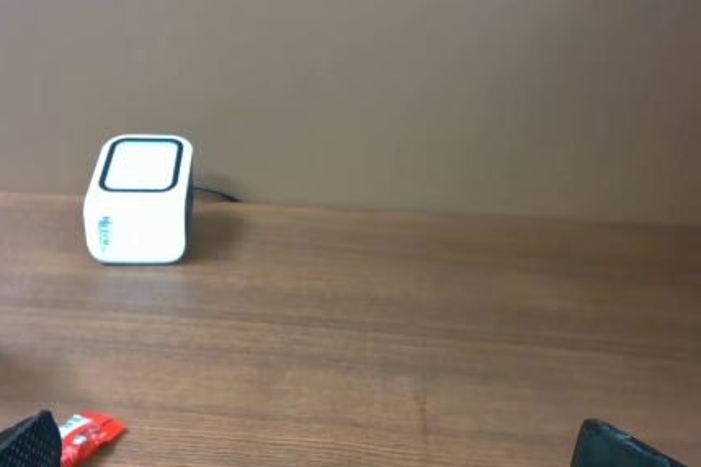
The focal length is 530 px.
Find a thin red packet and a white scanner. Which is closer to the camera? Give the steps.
Thin red packet: at (90, 430), depth ≈ 30.5 cm
White scanner: at (138, 195), depth ≈ 47.6 cm
Depths: 30.5 < 47.6
Closer: thin red packet
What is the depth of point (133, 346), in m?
0.387
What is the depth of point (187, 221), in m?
0.491
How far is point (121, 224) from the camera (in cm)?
47.2
